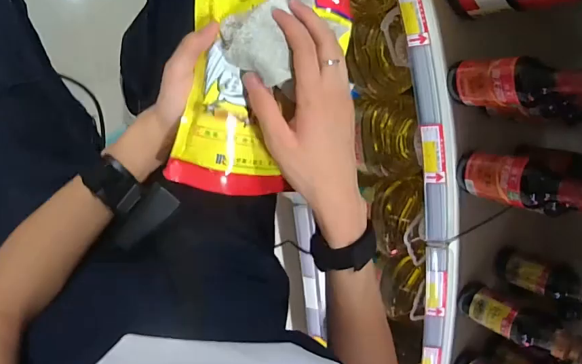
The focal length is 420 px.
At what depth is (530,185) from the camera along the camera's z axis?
526 mm

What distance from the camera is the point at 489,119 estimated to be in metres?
0.689

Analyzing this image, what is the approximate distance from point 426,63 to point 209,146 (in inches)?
15.55

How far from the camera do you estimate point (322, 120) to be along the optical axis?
32.3 centimetres

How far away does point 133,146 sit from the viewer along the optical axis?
354 mm

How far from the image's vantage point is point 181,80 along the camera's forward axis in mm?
334

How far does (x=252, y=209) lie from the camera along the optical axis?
478 mm

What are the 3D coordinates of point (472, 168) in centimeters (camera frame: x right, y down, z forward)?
(28.6, -1.9, 60.7)

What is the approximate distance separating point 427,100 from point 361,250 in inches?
13.44

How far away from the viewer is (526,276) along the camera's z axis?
2.094 feet

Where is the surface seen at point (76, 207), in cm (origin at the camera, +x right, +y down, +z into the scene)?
(-18.6, 2.3, 33.0)

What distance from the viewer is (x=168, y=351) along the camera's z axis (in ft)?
0.888

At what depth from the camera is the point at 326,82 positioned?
326mm

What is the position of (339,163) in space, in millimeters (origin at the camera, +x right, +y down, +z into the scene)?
(40, -14, 336)
